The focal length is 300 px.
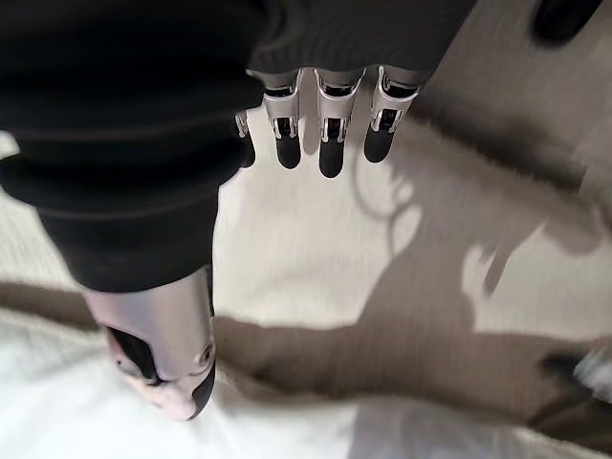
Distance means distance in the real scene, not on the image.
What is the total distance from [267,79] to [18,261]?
0.267 meters

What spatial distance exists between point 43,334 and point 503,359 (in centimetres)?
47.4

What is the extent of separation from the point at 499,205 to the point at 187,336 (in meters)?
0.439

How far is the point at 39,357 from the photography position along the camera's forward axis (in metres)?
0.229

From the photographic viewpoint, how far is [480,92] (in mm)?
530

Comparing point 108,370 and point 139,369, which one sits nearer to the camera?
point 139,369

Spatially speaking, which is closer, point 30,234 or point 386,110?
point 386,110

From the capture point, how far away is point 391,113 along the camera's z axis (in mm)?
139

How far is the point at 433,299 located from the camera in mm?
354

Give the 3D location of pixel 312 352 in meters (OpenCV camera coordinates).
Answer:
(0.020, 0.109, 0.308)

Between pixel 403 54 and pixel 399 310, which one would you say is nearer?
pixel 403 54

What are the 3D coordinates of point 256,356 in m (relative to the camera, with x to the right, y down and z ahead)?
(-0.035, 0.108, 0.295)

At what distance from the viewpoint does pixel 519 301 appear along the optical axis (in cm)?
38.5

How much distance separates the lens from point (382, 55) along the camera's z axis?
7.7 cm

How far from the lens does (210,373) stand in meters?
0.083

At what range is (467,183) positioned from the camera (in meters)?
0.387

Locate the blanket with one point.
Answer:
(316,249)

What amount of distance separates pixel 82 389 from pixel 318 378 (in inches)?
7.93
